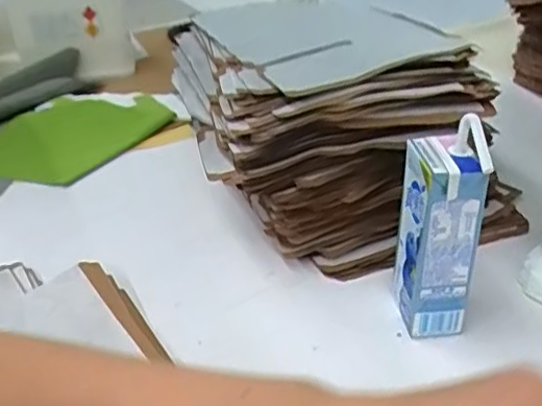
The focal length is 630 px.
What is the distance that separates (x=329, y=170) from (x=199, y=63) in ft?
0.610

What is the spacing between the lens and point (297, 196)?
51.3 cm

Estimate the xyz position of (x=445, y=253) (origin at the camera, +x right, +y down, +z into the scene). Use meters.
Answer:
(0.116, 0.033, 0.422)

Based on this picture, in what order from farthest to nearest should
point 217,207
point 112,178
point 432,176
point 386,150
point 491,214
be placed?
point 217,207 > point 112,178 > point 491,214 > point 386,150 > point 432,176

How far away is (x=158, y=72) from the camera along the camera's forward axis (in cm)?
95.0

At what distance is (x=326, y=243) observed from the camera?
53.1 cm

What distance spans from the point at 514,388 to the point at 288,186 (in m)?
0.313

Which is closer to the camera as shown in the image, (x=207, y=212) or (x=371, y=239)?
(x=371, y=239)

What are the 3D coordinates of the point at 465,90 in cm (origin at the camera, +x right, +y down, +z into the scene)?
(14.9, -8.6, 48.8)

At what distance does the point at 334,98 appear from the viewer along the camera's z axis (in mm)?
483

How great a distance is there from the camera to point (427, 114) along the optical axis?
1.612 feet

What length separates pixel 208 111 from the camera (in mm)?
550

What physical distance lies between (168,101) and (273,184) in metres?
0.349

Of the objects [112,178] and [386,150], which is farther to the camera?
[112,178]

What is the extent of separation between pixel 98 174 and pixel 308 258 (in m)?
0.271

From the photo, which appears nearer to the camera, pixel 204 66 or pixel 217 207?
pixel 204 66

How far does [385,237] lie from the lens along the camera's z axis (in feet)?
1.810

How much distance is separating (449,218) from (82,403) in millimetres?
256

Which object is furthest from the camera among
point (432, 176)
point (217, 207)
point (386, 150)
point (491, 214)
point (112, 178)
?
point (217, 207)

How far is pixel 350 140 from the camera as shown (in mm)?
495

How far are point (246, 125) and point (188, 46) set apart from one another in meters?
0.200

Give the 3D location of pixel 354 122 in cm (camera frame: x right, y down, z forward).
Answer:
(6.5, -6.2, 48.8)

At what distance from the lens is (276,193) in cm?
50.9
